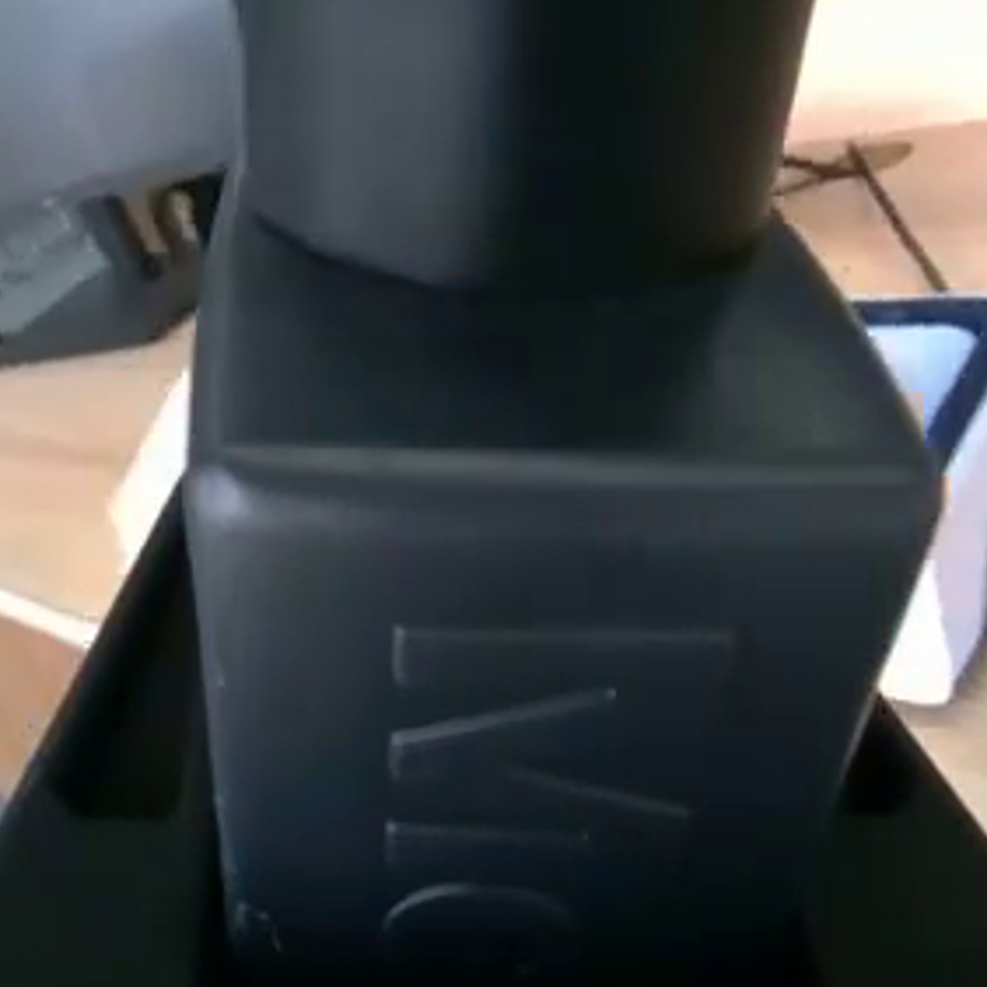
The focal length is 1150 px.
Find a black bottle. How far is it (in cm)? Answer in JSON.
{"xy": [561, 484], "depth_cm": 5.4}
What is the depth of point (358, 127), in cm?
6.2
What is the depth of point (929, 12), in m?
0.622
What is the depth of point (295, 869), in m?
0.069
